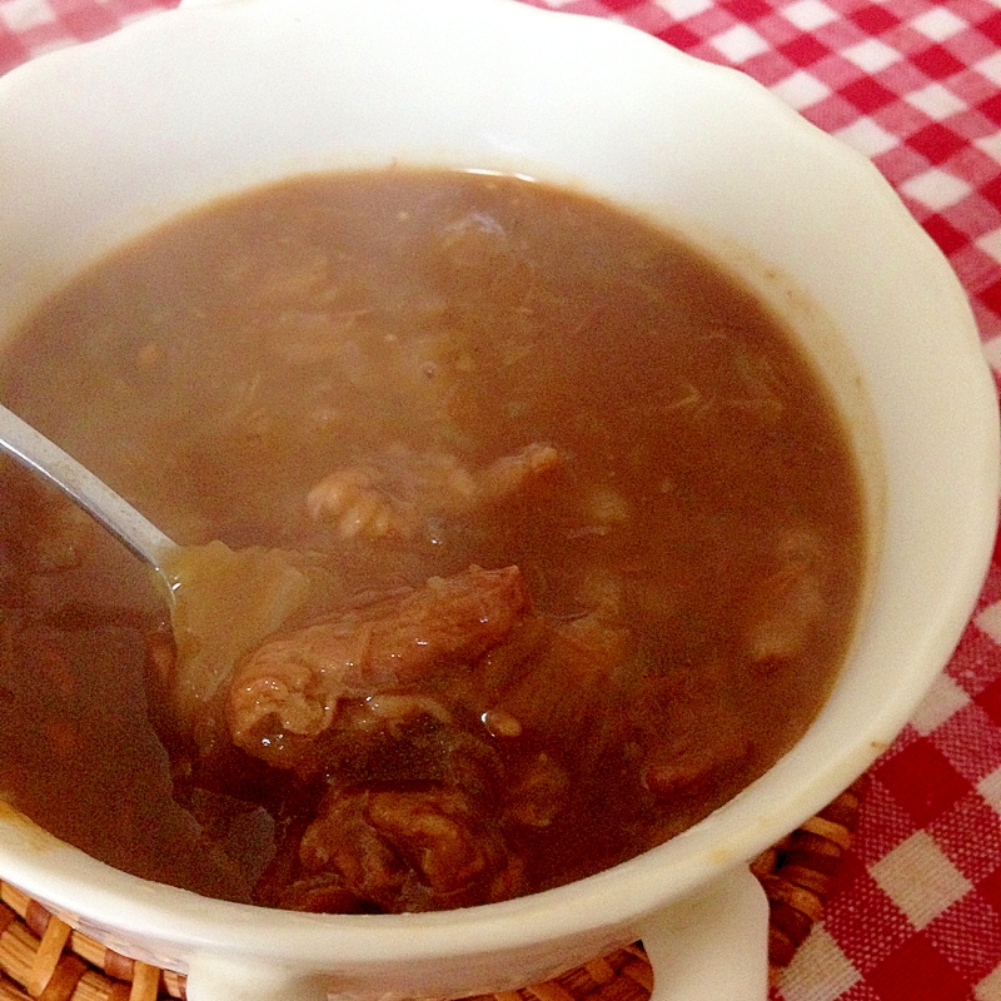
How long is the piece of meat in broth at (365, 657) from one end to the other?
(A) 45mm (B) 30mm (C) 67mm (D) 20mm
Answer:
(A)
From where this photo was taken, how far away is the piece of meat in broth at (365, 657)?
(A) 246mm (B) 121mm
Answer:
(A)
